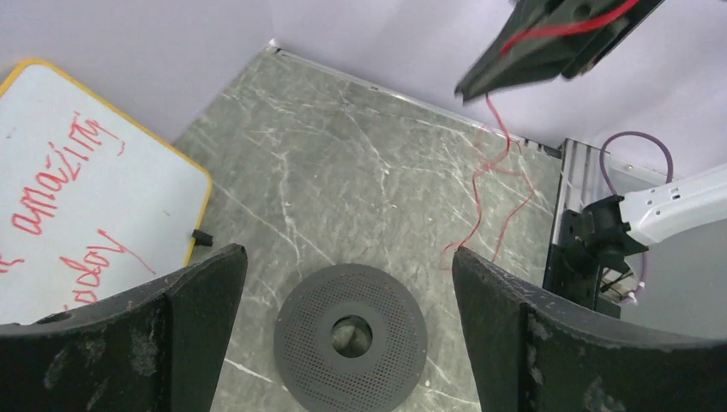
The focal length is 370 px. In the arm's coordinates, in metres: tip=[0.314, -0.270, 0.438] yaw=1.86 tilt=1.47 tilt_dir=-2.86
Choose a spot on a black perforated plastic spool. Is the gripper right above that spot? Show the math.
Black perforated plastic spool: pixel (334, 382)
Spot straight below the gripper: (334, 382)
Error right in the picture ≈ 0.000 m
Error up in the picture ≈ 0.001 m
Picture right, in the arm's axes = (cos(yaw), sin(yaw)) = (cos(1.86), sin(1.86)) = (-0.285, 0.958)
Picture up, in the arm's axes = (-sin(yaw), cos(yaw)) = (-0.958, -0.285)
Move = error right × picture right + error up × picture up = 0.000 × (-0.285, 0.958) + 0.001 × (-0.958, -0.285) = (-0.001, 0.000) m
Target = tip + move = (0.314, -0.270) + (-0.001, 0.000) = (0.313, -0.270) m
Distance to move = √((-0.001)² + 0.000²) = 0.001 m
Lined up (within 0.02 m)? 0.001 < 0.02, so yes
